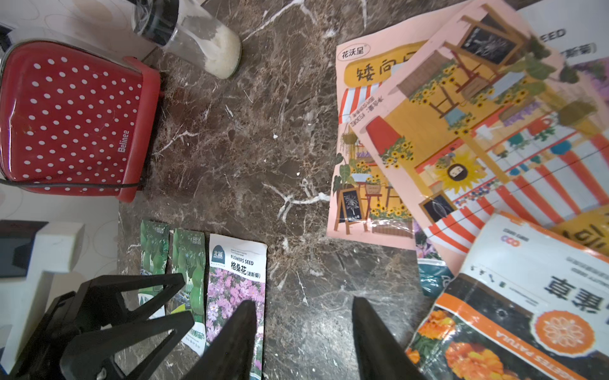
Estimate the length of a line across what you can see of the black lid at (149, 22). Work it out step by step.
Actual size: about 4.5 cm
Endpoints: (134, 22), (176, 22)
Apparent size = 176 - 134 = 42 px
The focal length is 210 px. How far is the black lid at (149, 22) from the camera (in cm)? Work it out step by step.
Depth = focal length * actual size / apparent size = 210 * 4.5 / 42 = 22.5 cm
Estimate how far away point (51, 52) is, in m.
0.313
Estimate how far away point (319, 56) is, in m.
0.229
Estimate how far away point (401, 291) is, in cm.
17.5
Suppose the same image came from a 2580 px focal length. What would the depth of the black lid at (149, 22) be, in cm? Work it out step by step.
Depth = focal length * actual size / apparent size = 2580 * 4.5 / 42 = 276.4 cm
